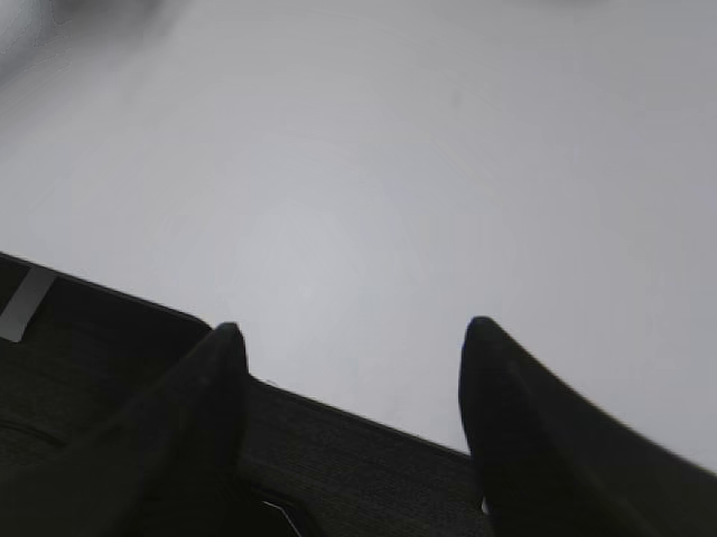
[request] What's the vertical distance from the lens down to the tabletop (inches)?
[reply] Roughly 12.5 inches
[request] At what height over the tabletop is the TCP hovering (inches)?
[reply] Roughly 7.8 inches
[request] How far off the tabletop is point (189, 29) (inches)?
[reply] Roughly 0.0 inches
